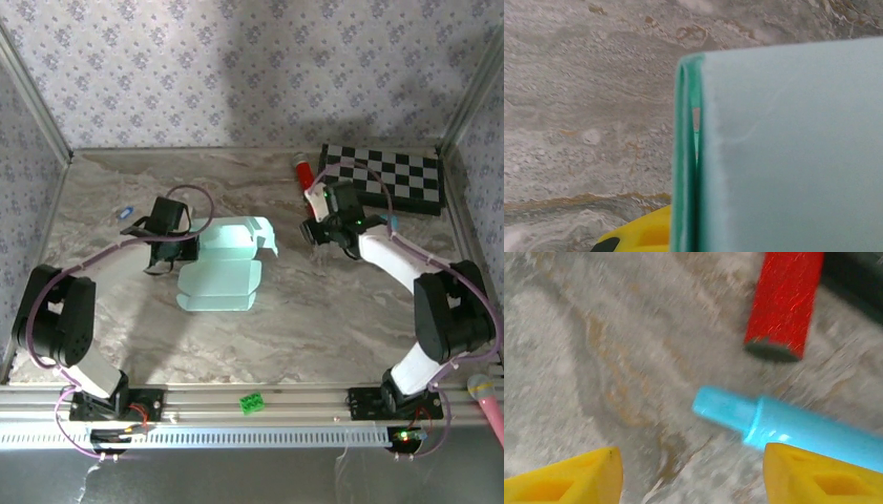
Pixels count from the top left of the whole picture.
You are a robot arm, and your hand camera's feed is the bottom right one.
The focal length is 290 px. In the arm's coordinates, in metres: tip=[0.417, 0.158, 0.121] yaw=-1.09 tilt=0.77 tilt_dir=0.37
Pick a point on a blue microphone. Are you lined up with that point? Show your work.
Blue microphone: at (815, 432)
Spot straight below the gripper: (677, 453)
Error right in the image ≈ 0.078 m
Error up in the image ≈ 0.011 m
Image right, in the arm's axes = (cos(yaw), sin(yaw)) = (cos(-1.09), sin(-1.09)) = (0.462, -0.887)
Image up, in the arm's axes = (-sin(yaw), cos(yaw)) = (0.887, 0.462)
Move = error right × image right + error up × image up = 0.078 × (0.462, -0.887) + 0.011 × (0.887, 0.462) = (0.046, -0.064) m
New position = tip + move = (0.417, 0.158) + (0.046, -0.064) = (0.463, 0.094) m
Length of the move = √(0.046² + (-0.064)²) = 0.079 m
Lined up (within 0.02 m)? 0.079 ≥ 0.02, so no
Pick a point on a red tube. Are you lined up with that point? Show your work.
Red tube: at (789, 260)
Spot straight below the gripper: (677, 453)
Error right in the image ≈ 0.072 m
Error up in the image ≈ 0.118 m
Image right, in the arm's axes = (cos(yaw), sin(yaw)) = (cos(-1.09), sin(-1.09)) = (0.462, -0.887)
Image up, in the arm's axes = (-sin(yaw), cos(yaw)) = (0.887, 0.462)
Move = error right × image right + error up × image up = 0.072 × (0.462, -0.887) + 0.118 × (0.887, 0.462) = (0.138, -0.009) m
New position = tip + move = (0.417, 0.158) + (0.138, -0.009) = (0.555, 0.149) m
Length of the move = √(0.138² + (-0.009)²) = 0.138 m
Lined up (within 0.02 m)? 0.138 ≥ 0.02, so no
